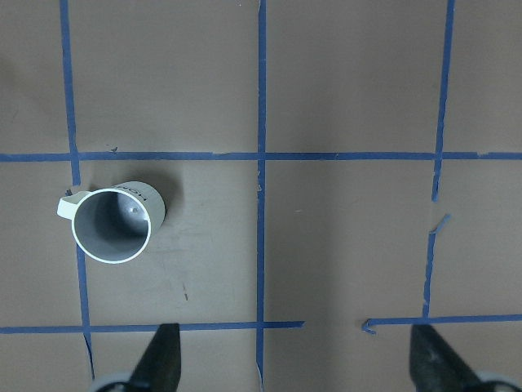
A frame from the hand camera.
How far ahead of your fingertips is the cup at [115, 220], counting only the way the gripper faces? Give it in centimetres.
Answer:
33.7 centimetres.
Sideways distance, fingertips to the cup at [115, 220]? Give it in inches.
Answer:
Left: 8.3 inches.
